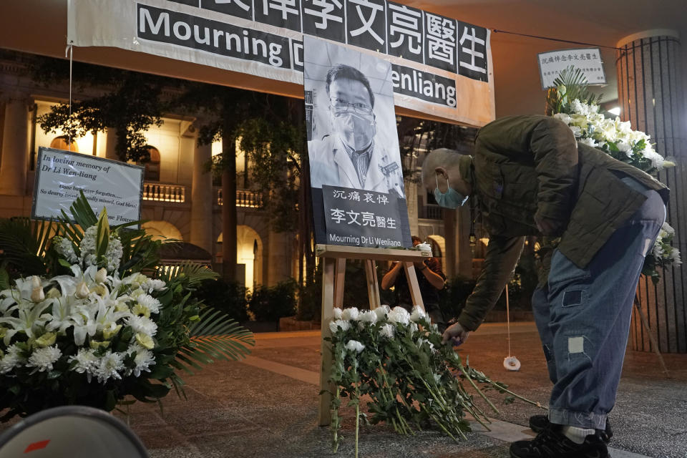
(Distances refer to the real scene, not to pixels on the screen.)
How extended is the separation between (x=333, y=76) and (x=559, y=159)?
1784 millimetres

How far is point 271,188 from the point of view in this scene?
15391 mm

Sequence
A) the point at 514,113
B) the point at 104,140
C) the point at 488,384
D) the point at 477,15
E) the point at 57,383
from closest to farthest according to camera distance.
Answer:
the point at 57,383
the point at 488,384
the point at 477,15
the point at 514,113
the point at 104,140

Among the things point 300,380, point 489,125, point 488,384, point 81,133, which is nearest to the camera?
point 489,125

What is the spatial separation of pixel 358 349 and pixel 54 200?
1872 millimetres

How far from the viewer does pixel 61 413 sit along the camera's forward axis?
130cm

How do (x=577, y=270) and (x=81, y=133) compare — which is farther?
(x=81, y=133)

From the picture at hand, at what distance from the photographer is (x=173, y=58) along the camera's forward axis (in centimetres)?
392

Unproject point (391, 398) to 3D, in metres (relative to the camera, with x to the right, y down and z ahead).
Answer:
(0.24, 0.85, 2.88)

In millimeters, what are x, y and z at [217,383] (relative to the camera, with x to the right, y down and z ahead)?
(-1029, 1269, 4695)

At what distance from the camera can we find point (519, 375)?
16.4 ft

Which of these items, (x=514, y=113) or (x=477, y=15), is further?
(x=514, y=113)

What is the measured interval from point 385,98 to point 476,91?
2.00 metres

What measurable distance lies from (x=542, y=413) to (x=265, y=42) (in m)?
3.23

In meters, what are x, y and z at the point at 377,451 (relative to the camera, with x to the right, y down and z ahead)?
(0.16, 1.02, 2.63)

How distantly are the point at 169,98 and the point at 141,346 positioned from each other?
20.9 meters

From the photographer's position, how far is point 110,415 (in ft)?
4.55

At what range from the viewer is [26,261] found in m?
2.61

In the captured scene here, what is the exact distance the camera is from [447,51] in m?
5.33

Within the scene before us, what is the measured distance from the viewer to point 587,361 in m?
2.19

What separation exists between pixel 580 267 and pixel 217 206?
22.1 m

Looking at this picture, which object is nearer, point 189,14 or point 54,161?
point 54,161

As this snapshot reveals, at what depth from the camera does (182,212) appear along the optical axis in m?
22.9
